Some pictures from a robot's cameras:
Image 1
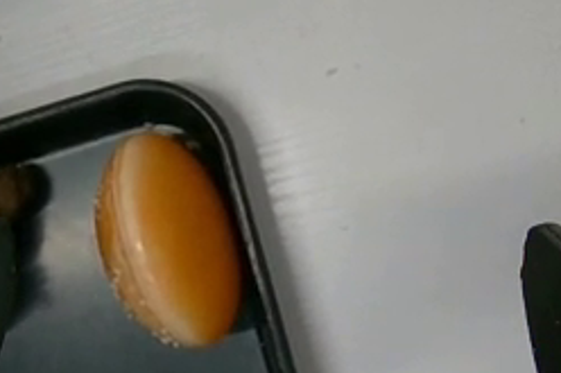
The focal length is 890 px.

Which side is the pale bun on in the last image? Left
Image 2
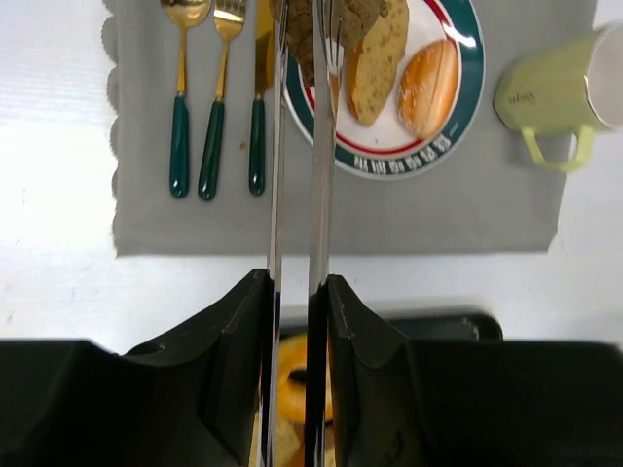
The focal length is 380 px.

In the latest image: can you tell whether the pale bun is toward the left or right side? Right
